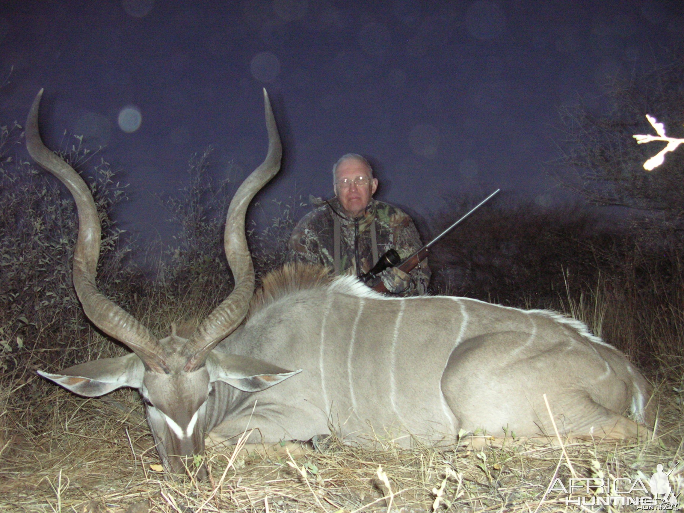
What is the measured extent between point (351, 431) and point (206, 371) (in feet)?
2.47

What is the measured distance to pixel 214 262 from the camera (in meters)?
5.70

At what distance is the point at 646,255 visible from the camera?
20.9ft

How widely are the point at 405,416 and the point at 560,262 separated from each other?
7.54m

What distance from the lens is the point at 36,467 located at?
2297mm

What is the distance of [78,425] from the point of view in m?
2.76

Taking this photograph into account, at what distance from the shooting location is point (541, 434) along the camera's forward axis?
6.85 ft

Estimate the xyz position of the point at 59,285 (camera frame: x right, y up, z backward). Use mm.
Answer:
(-1915, -196, -3503)

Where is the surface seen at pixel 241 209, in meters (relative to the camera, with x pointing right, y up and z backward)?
(-0.47, 0.22, -2.44)

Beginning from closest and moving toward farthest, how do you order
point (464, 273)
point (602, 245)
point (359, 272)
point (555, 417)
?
1. point (555, 417)
2. point (359, 272)
3. point (602, 245)
4. point (464, 273)

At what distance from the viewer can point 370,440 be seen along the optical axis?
7.93 ft

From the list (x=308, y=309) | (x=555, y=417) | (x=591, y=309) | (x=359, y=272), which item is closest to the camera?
(x=555, y=417)

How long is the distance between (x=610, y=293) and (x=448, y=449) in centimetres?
425

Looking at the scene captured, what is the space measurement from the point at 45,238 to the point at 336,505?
9.88 ft

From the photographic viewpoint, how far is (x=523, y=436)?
83.5 inches

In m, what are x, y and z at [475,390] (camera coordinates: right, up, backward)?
(0.56, -0.57, -2.18)

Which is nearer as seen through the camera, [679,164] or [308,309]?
[308,309]

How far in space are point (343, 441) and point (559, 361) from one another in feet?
3.44

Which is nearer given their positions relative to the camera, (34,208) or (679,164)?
(34,208)

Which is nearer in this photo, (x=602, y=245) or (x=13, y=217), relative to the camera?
(x=13, y=217)

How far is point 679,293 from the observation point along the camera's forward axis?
5073 millimetres

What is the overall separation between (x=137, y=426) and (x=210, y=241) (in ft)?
11.1

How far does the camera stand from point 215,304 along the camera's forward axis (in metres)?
4.48
